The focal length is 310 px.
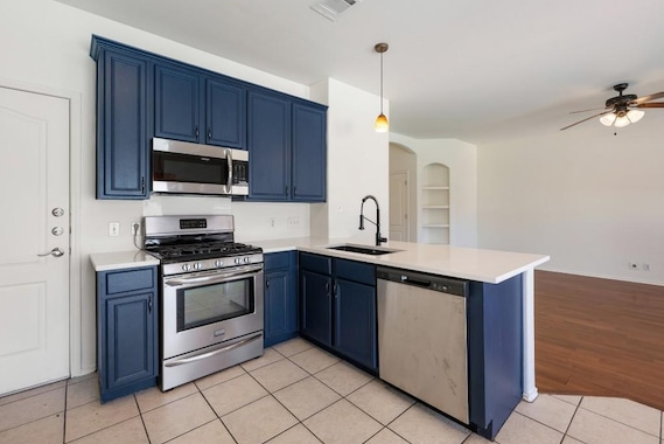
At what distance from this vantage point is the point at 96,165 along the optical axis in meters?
2.18

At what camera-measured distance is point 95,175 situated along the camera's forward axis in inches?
92.0

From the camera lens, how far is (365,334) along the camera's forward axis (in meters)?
2.31

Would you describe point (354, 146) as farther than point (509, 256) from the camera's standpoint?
Yes

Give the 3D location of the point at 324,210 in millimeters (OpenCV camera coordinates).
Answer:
(-78, -130, 3539)

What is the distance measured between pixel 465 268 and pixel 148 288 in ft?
6.73

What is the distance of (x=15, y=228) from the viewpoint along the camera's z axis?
213cm

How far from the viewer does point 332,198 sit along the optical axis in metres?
3.53

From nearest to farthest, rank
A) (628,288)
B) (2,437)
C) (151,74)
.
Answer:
1. (2,437)
2. (151,74)
3. (628,288)

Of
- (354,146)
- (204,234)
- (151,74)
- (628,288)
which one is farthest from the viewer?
(628,288)

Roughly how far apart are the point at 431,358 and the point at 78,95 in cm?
309

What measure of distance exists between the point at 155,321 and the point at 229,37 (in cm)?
236

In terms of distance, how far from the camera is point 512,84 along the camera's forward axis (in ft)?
11.9

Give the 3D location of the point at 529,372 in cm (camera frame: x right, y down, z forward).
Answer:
(132, 100, 208)

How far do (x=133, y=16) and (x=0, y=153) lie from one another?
135 centimetres

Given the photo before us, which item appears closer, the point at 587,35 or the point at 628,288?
the point at 587,35

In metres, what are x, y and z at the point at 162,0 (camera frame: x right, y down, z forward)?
(-1.21, -1.58, 2.16)

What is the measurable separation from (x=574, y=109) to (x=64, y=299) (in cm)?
636

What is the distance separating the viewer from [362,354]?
92.4 inches

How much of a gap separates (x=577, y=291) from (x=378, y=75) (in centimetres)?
439

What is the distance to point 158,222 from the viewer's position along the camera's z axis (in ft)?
8.39

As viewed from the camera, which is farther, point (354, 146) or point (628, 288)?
point (628, 288)

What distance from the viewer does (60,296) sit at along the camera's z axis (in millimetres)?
2270
